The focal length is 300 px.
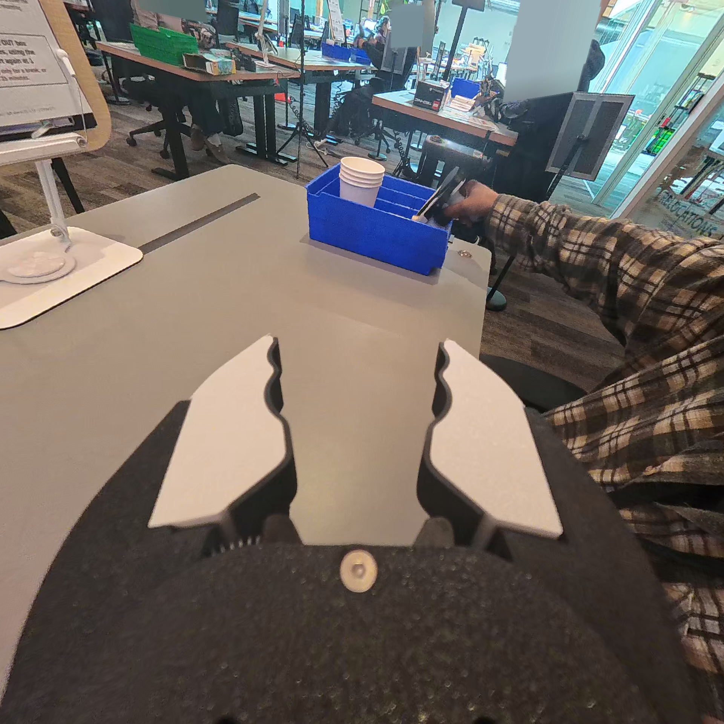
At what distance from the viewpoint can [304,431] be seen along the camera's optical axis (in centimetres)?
34.6

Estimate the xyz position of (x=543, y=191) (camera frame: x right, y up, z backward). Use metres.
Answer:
(1.034, 0.972, -1.730)

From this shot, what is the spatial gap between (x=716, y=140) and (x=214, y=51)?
13.394ft

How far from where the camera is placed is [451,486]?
67mm

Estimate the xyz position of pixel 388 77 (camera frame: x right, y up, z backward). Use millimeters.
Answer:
(295, 3157, -3371)

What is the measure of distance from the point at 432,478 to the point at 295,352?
37.3cm

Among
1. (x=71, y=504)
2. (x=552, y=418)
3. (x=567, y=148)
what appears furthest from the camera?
(x=567, y=148)

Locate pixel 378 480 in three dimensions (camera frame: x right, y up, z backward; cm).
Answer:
(1.8, -12.6, -32.4)

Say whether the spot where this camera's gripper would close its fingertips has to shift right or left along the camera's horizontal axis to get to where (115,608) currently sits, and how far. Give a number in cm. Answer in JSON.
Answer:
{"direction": "left", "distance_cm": 3.8}

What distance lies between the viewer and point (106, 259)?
480 mm

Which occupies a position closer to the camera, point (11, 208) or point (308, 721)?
point (308, 721)

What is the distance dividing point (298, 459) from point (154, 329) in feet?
0.89

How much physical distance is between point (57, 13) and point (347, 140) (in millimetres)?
4584

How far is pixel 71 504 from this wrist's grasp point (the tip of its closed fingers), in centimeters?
30.6

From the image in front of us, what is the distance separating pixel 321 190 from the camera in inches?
24.97

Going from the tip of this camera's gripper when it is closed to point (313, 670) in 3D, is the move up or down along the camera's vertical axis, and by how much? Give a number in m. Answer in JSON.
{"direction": "down", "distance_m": 0.050}

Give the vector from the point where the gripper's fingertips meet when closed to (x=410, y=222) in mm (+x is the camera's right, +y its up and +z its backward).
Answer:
(89, 245, -412)

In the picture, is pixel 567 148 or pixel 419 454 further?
pixel 567 148

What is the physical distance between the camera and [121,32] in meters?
2.22

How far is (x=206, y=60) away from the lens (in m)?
1.78

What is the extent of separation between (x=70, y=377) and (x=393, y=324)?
1.376 feet

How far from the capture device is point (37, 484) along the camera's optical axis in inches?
10.51

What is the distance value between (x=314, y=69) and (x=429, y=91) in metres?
1.82

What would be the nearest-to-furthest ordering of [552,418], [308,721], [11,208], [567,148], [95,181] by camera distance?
[308,721]
[552,418]
[567,148]
[11,208]
[95,181]

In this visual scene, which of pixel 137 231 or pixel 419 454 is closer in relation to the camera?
pixel 419 454

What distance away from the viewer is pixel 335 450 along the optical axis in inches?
13.30

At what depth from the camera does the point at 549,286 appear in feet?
7.66
